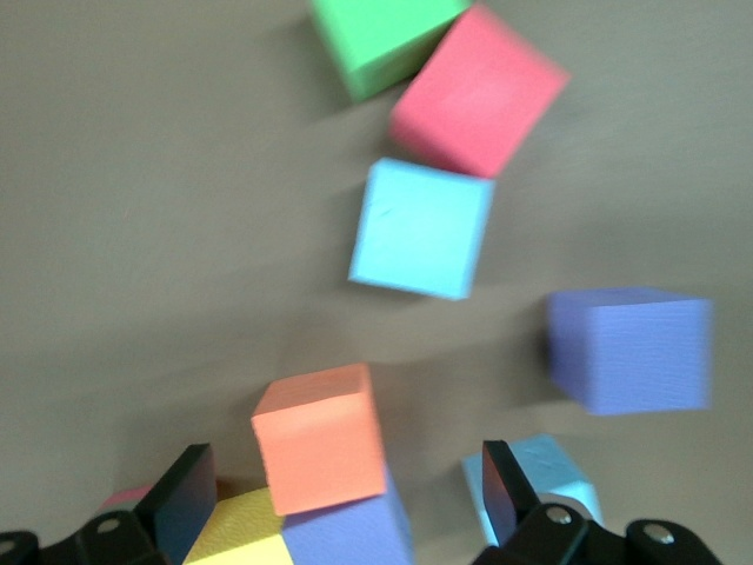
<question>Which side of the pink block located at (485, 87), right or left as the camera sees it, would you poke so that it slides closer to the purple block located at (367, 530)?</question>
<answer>Right</answer>
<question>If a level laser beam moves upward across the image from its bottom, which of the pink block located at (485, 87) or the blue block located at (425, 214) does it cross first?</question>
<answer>The blue block</answer>
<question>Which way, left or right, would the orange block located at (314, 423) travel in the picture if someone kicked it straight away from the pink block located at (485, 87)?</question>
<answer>Left</answer>
